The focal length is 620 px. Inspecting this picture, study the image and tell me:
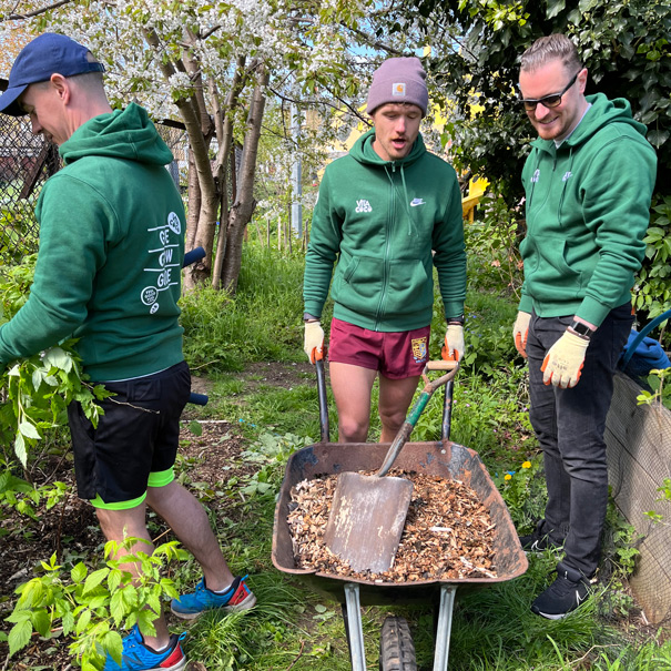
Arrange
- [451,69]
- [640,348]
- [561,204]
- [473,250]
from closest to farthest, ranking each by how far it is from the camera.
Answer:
[561,204] < [640,348] < [451,69] < [473,250]

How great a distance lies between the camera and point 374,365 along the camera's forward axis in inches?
107

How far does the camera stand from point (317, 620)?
2518mm

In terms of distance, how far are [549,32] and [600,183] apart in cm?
205

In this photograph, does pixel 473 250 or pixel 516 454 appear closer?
pixel 516 454

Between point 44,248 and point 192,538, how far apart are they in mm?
1178

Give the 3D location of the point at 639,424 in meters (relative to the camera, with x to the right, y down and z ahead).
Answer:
(1.31, 0.38, 2.66)

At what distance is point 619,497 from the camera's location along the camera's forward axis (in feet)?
9.14

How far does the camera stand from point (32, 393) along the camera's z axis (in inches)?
75.1

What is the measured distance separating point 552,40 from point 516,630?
2197 mm

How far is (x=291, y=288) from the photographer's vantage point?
6.90 m

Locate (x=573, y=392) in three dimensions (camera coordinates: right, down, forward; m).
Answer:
(0.92, 0.22, 2.38)

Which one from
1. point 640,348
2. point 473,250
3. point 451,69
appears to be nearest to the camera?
point 640,348

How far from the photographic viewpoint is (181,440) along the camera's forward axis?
3.89 metres

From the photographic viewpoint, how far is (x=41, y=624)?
1.55 m

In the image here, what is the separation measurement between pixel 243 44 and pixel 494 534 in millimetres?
4063

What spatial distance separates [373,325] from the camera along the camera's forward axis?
8.72 feet

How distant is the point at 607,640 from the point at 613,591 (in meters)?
0.21

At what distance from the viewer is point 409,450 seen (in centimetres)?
257

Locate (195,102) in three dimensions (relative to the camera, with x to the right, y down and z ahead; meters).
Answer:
(-1.31, -2.19, 5.80)

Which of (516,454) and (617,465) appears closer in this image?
(617,465)

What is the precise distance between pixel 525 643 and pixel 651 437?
38.5 inches

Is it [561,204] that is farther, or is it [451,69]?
[451,69]
